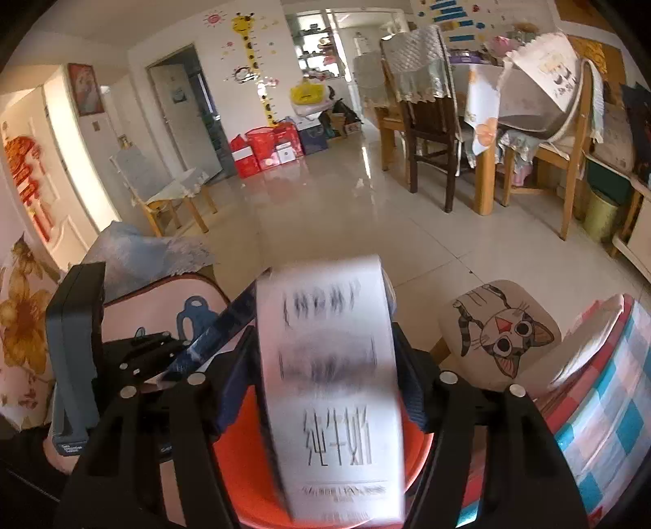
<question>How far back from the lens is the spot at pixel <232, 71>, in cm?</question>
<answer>The spot at pixel <232, 71> sits about 209.9 cm away.</answer>
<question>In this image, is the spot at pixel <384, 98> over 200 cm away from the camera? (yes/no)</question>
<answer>no</answer>
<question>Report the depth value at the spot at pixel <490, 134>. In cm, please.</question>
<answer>Maybe 81.8 cm.</answer>
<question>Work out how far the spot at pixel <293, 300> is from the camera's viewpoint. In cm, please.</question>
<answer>Close to 10.1 cm.</answer>
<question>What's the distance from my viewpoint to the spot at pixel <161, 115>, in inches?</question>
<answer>About 83.4 in from the camera.</answer>
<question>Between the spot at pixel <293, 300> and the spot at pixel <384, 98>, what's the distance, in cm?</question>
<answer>Around 152.4 cm.</answer>
